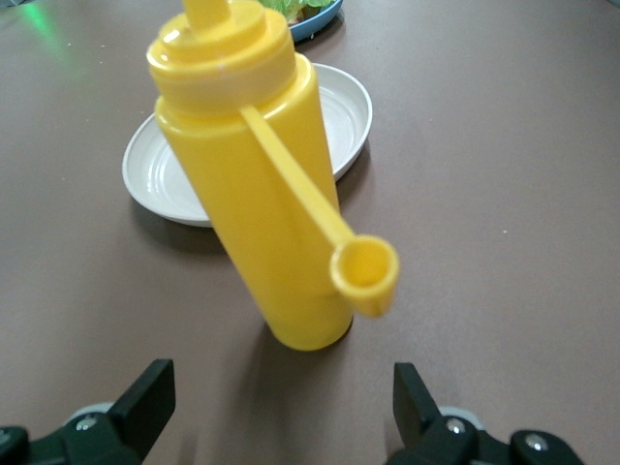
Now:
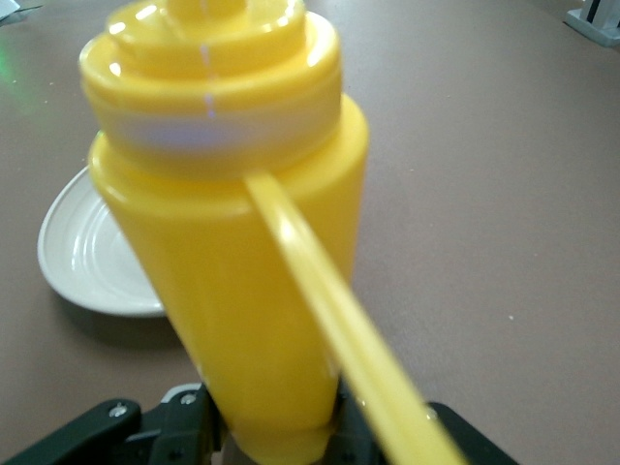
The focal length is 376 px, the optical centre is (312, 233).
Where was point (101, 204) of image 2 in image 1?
[164, 141]
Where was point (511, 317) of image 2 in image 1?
[504, 231]
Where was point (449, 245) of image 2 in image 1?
[458, 179]
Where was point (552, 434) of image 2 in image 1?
[526, 308]
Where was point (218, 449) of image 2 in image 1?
on the gripper
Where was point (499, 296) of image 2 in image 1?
[497, 217]
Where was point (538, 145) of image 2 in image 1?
[545, 100]
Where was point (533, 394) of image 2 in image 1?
[515, 283]
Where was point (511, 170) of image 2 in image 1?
[519, 120]
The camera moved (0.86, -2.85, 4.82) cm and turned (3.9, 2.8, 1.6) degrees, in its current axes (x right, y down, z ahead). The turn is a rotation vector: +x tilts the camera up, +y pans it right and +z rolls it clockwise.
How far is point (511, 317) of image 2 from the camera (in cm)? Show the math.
Match in image 1: (504, 231)
Lens distortion: small
Corrected for the turn = (504, 231) rotated by (-3.9, -2.8, -1.6) degrees = (482, 251)
Disparity in y = 251 - 317 = -66 px
Pixels from centre = 251 - 233 = 18 px
Depth = (focal length * move down - pixels from centre * move ahead) / disparity = (376 * (-2.85) - 18 * 4.82) / (-66) = (-1071.6 - 86.76) / (-66) = -1158.36 / (-66) = 17.6 cm
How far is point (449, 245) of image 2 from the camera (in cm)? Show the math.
Match in image 1: (458, 179)
Lens distortion: small
Corrected for the turn = (458, 179) rotated by (-3.9, -2.8, -1.6) degrees = (435, 202)
Disparity in y = 202 - 245 = -43 px
Pixels from centre = 202 - 233 = -31 px
Depth = (focal length * move down - pixels from centre * move ahead) / disparity = (376 * (-2.85) - (-31) * 4.82) / (-43) = (-1071.6 - (-149.42)) / (-43) = -922.18 / (-43) = 21.4 cm
